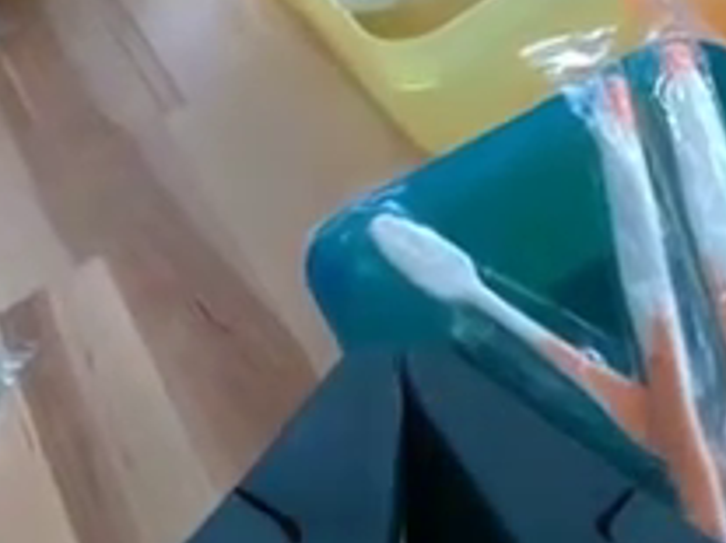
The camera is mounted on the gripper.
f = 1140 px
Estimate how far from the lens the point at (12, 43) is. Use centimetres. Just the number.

48.9

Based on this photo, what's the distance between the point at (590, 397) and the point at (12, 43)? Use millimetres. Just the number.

325

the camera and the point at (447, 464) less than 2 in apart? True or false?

false

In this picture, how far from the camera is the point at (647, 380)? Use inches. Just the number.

10.7

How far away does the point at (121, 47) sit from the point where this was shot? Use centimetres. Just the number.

46.7

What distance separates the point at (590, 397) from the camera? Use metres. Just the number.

0.276

